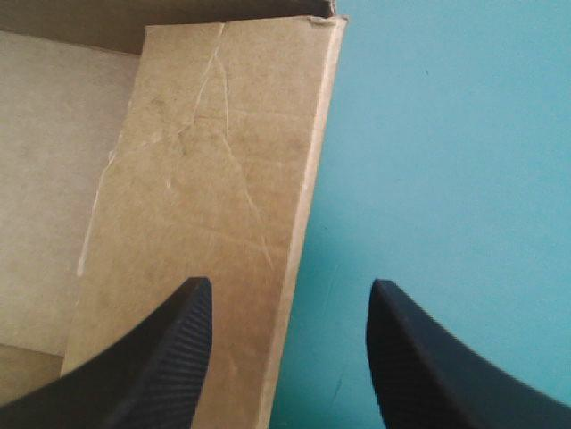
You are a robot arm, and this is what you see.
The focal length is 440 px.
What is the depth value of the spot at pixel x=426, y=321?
It's about 95 mm away.

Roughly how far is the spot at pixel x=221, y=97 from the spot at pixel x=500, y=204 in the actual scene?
About 173 mm.

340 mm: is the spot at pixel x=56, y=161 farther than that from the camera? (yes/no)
no

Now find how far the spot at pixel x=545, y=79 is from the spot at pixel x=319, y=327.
approx 190 mm

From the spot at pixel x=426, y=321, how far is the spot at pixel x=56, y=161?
Looks like 232 mm.

